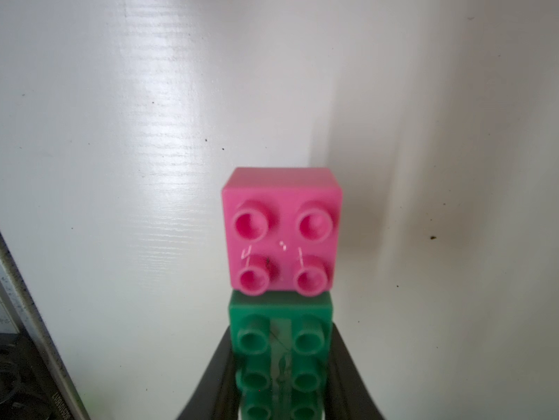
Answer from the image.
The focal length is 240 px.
Prompt: What's the z-distance of the spot at pixel x=73, y=394 from the camera?
Response: 26.5 cm, roughly.

Prompt: What's the depth of the spot at pixel x=216, y=56 in this frame?
Response: It's 13.0 cm away.

Prompt: I want to know how far the spot at pixel x=216, y=56 is from the spot at pixel x=522, y=220.
Response: Roughly 23.9 cm in a straight line.

Prompt: From this vantage point, how far off is the spot at pixel x=326, y=126?
Response: Close to 14.7 cm.

Prompt: Tell me by how much the spot at pixel x=172, y=394 is farther from the camera than the spot at pixel x=202, y=176.
Response: 10.0 cm.

Prompt: What's the distance from my viewpoint to the spot at pixel x=525, y=215?
Response: It's roughly 17.7 cm from the lens.

Prompt: the depth at the spot at pixel x=522, y=220?
Response: 17.9 cm, roughly.

